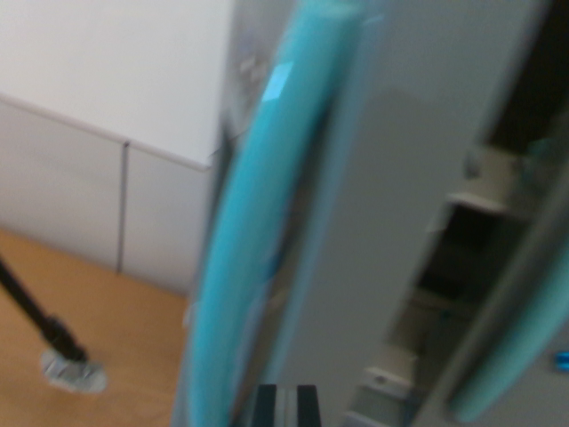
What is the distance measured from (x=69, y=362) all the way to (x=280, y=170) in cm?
48.6

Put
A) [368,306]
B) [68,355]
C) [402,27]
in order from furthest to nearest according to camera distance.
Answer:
1. [68,355]
2. [368,306]
3. [402,27]

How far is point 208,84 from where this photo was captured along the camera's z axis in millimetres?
562

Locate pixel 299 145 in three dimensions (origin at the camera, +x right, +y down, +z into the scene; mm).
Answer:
(3, -23, 168)

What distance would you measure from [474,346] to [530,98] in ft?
0.712

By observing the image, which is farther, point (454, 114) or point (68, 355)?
point (68, 355)

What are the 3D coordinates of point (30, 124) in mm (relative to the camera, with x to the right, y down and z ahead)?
(-299, -110, 636)

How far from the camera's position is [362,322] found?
0.693 feet

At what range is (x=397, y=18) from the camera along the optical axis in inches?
5.48

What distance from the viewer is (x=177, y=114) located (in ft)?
1.938

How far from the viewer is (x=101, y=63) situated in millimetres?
574

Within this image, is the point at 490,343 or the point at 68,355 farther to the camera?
the point at 68,355

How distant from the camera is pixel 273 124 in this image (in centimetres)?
16.3

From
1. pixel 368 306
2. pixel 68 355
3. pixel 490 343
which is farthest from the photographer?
pixel 68 355

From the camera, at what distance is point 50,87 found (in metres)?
0.603

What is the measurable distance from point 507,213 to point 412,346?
0.547ft

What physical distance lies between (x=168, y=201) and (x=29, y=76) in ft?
0.661

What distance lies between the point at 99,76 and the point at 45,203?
0.204 m

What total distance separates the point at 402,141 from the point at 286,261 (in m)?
0.068

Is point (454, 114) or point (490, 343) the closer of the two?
point (454, 114)

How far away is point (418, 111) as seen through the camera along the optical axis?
0.157 metres

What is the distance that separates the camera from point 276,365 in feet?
0.733

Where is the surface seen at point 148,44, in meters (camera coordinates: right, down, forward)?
(-0.142, -0.176, 0.552)
